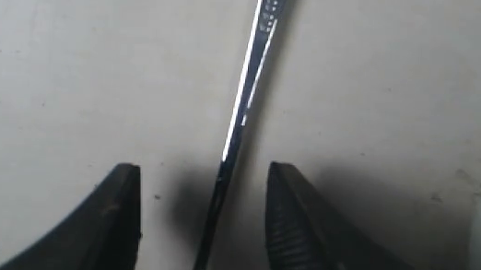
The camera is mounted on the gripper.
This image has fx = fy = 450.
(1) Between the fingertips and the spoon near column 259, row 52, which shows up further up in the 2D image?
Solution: the spoon near column 259, row 52
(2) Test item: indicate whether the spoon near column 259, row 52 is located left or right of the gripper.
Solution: right
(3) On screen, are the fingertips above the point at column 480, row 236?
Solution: yes
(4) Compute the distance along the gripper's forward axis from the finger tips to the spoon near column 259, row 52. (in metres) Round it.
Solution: 0.03
